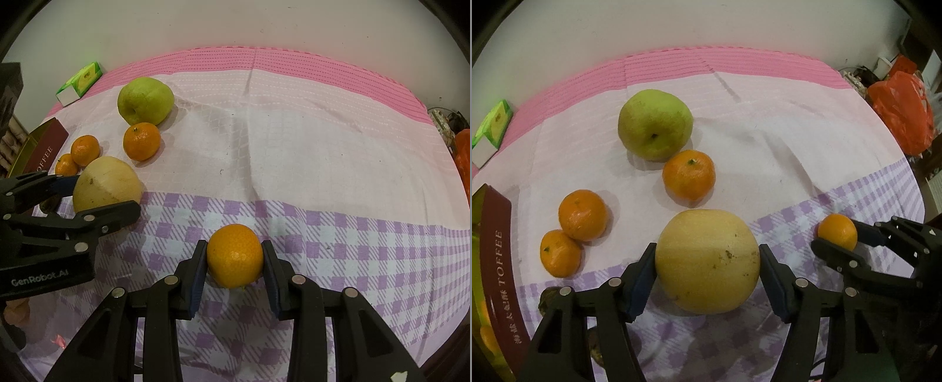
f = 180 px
Measured from the camera, the green pear at x=654, y=125 is 11.9 centimetres away.
Measured from the camera, the large yellow pear at x=707, y=260 is 8.6 centimetres away.
Measured from the camera, the mandarin at x=688, y=174 is 12.4 centimetres away.
Measured from the camera, point x=663, y=274 is 9.2 centimetres away.
Measured from the camera, point x=774, y=69 is 29.7 centimetres away.
Measured from the camera, point x=763, y=147 is 18.6 centimetres away.
distance from point x=692, y=268 to the mandarin at x=688, y=174 is roughly 6.4 centimetres
